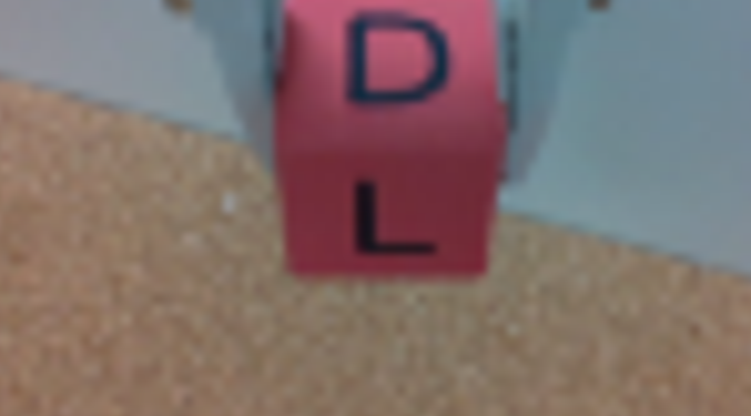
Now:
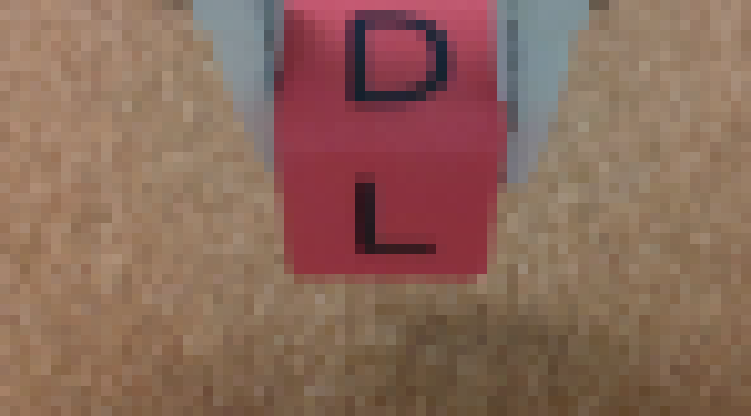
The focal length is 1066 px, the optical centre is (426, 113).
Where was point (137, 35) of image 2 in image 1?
[142, 324]
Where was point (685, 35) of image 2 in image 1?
[571, 366]
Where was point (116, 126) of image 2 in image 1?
[117, 407]
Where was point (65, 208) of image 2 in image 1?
out of view
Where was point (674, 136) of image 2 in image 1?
out of view
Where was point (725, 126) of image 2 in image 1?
out of view
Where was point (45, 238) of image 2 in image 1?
out of view
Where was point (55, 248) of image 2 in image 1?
out of view
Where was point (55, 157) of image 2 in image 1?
out of view
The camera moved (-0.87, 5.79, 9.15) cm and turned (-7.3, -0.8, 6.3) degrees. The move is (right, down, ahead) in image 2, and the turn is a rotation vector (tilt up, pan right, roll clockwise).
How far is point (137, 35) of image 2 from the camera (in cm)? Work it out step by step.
In image 1: (142, 324)
Lens distortion: small
With the camera's turn undone = (142, 324) rotated by (7.3, 0.8, -6.3) degrees = (180, 214)
Disparity in y = 214 - 35 = 179 px
Pixels from centre = 214 - 113 = 101 px
Depth = (focal length * move down - pixels from centre * move ahead) / disparity = (1066 * 5.79 - 101 * 9.15) / 179 = (6172.14 - 924.15) / 179 = 5247.99 / 179 = 29.3 cm
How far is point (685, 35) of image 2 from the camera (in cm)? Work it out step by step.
In image 1: (571, 366)
Lens distortion: small
With the camera's turn undone = (571, 366) rotated by (7.3, 0.8, -6.3) degrees = (602, 209)
Disparity in y = 209 - 35 = 174 px
Pixels from centre = 209 - 113 = 96 px
Depth = (focal length * move down - pixels from centre * move ahead) / disparity = (1066 * 5.79 - 96 * 9.15) / 174 = (6172.14 - 878.4) / 174 = 5293.74 / 174 = 30.4 cm
